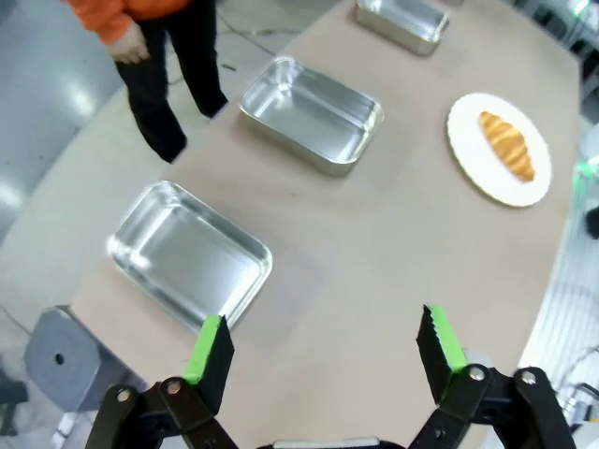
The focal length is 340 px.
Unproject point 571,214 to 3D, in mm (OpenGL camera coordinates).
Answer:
(697, 38, -671)

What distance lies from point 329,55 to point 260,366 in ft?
1.684

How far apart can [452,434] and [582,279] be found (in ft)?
2.846

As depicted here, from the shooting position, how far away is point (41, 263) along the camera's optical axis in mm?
1299

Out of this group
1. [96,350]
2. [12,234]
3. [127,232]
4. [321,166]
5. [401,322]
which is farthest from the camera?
[12,234]

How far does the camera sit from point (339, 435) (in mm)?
374

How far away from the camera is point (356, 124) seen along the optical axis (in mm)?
489

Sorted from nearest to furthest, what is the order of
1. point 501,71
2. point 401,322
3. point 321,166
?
1. point 401,322
2. point 321,166
3. point 501,71

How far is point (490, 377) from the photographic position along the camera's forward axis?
0.088 meters

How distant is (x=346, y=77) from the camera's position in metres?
0.536

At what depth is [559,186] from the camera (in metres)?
0.512

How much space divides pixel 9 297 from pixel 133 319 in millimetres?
1504

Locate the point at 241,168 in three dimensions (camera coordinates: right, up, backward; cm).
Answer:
(-8.1, 8.6, -47.1)

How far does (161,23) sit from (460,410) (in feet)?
3.305

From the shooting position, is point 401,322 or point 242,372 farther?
point 401,322

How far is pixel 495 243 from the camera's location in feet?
1.530

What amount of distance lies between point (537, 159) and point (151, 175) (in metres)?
1.478

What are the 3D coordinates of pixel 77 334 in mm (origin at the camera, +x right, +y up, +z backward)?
(-640, -302, -799)

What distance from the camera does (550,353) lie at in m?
0.573

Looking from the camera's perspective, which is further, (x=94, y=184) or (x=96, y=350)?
(x=94, y=184)

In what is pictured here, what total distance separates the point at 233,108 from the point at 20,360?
5.360 ft

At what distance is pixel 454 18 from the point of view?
2.057 ft
